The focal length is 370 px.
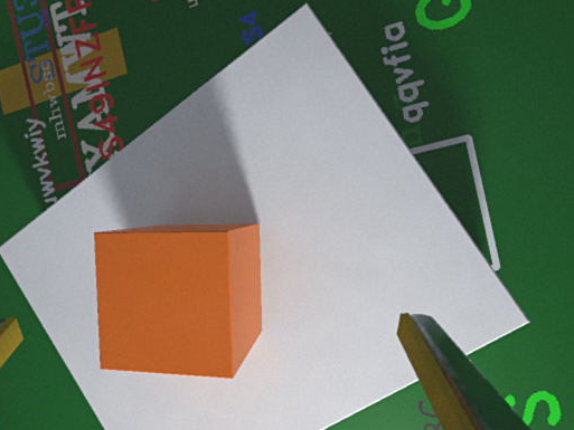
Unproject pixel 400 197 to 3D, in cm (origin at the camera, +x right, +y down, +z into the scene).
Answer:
(4.7, -0.7, 15.9)

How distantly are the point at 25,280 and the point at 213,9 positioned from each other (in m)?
0.180

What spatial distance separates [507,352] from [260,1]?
0.227 m

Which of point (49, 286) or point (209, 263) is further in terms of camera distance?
point (49, 286)

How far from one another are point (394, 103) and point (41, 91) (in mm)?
214

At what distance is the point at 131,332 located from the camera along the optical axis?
0.409 ft

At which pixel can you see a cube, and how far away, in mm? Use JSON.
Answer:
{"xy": [178, 298], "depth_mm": 122}

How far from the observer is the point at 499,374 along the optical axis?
0.197 metres

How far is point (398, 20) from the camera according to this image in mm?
200

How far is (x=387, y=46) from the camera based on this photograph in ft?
0.659

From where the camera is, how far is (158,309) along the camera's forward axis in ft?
0.404

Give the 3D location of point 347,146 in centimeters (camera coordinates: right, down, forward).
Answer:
(2.5, -2.9, 16.2)

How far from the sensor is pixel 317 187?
164 millimetres

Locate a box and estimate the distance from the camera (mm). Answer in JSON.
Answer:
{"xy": [318, 260], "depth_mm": 165}

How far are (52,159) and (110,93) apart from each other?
0.057 m

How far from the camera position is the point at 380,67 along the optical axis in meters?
0.201

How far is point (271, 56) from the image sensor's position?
0.165 metres
